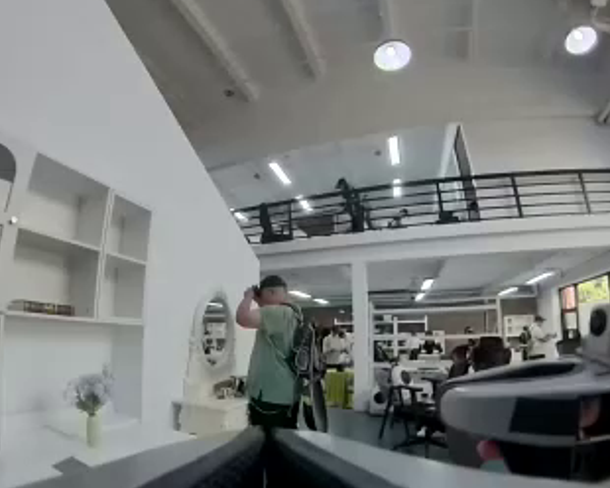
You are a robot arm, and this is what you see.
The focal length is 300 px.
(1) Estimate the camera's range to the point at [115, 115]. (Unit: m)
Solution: 1.565
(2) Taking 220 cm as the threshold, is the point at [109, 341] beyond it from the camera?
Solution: No
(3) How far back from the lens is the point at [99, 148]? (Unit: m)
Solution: 1.434
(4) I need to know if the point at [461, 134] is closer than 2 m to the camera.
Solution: No
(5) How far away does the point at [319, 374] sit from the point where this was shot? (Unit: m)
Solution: 1.860
